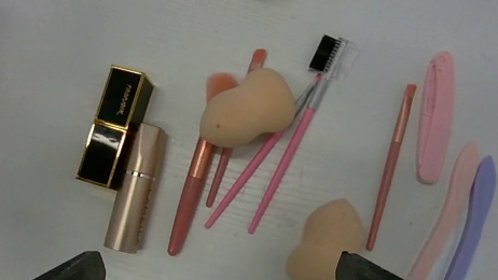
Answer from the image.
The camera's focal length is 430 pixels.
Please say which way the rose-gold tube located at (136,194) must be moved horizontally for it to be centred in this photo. right
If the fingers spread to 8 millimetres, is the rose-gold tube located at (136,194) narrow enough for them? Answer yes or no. no
